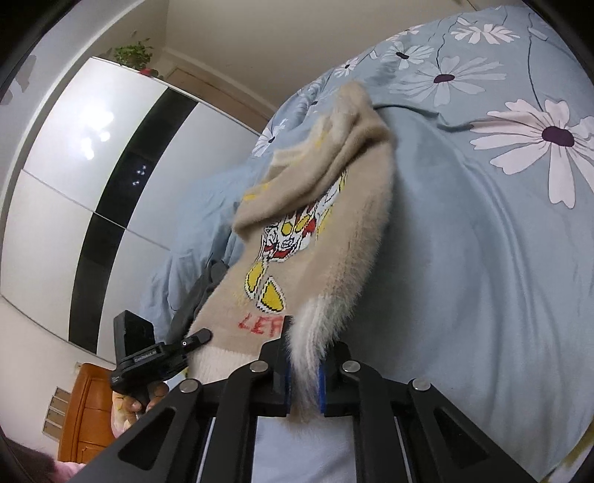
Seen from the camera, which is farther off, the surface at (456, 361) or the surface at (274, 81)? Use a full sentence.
Of the two, the surface at (456, 361) and the surface at (274, 81), the farther is the surface at (274, 81).
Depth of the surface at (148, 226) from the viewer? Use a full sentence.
The range from the camera to the surface at (148, 226) is 125.7 centimeters.
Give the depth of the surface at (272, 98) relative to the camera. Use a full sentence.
The camera is separated from the surface at (272, 98) by 245.5 centimeters.
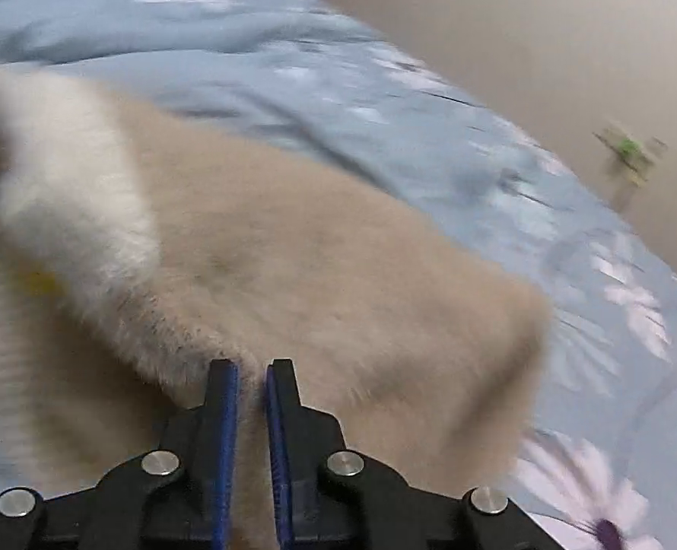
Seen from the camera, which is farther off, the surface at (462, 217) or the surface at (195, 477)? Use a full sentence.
Of the two, the surface at (462, 217) and the surface at (195, 477), the farther is the surface at (462, 217).
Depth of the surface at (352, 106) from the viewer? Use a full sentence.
The range from the camera to the surface at (352, 106) is 64.6 centimeters.
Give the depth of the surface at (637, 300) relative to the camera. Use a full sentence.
The camera is separated from the surface at (637, 300) by 61.3 centimeters.
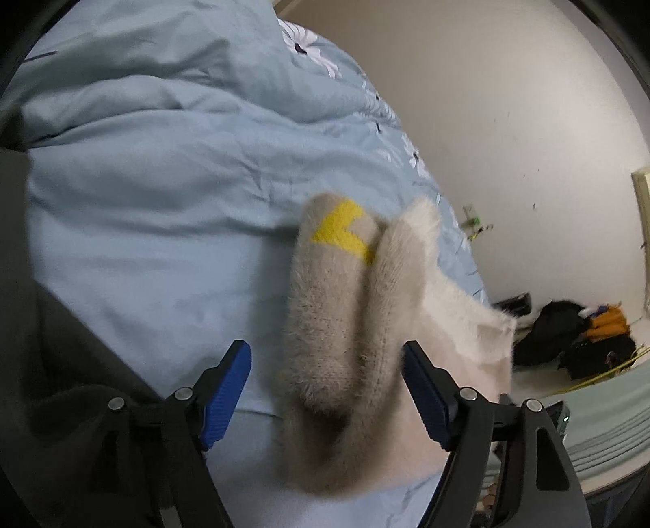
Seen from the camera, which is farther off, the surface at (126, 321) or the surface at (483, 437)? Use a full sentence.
Of the two, the surface at (126, 321) and the surface at (483, 437), the farther is the surface at (126, 321).
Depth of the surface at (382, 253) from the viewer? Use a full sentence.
The range from the camera to the surface at (382, 253) is 13.1 centimeters.
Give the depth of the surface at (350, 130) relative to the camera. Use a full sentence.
The camera is separated from the surface at (350, 130) by 38.9 centimeters.
